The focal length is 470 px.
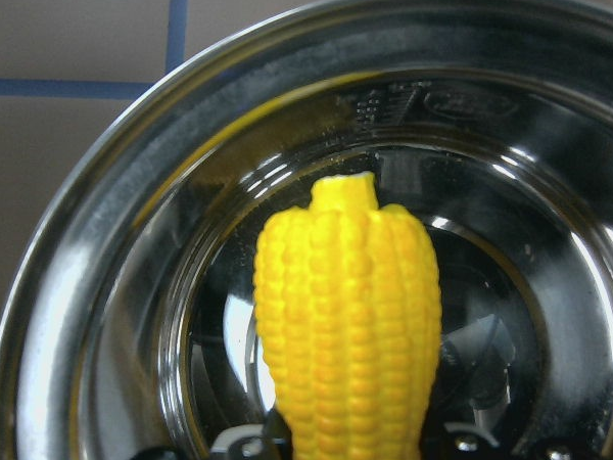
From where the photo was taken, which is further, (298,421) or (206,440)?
(206,440)

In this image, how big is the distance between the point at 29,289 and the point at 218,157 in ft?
0.219

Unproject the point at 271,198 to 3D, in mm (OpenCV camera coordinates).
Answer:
(-15, -13, 196)

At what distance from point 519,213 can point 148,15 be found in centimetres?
22.0

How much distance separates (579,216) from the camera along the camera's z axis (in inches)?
7.09

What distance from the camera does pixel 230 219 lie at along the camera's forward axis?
0.635 ft

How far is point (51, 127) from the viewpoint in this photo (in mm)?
267

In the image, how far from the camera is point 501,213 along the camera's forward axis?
20.0 cm

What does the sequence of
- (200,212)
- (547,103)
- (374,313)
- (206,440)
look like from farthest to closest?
(206,440) > (200,212) > (547,103) > (374,313)

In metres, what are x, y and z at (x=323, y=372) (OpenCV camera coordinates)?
(0.004, 0.036, 0.121)

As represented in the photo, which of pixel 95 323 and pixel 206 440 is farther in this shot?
pixel 206 440

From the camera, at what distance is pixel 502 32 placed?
4.99 inches

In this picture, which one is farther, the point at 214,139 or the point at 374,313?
the point at 214,139

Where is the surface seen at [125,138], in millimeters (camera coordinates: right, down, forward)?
(-50, -25, 132)

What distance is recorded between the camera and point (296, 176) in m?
0.191

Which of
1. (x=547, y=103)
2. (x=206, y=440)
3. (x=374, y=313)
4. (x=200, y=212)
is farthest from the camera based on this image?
(x=206, y=440)

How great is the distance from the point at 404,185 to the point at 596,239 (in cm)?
7.6

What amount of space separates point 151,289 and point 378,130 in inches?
4.00

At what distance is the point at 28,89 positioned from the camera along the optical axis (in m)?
0.268

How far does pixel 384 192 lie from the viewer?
0.205 metres

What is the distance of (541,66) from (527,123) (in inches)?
1.05

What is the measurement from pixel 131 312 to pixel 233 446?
2.72 inches

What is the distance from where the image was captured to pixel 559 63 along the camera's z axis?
5.11 inches
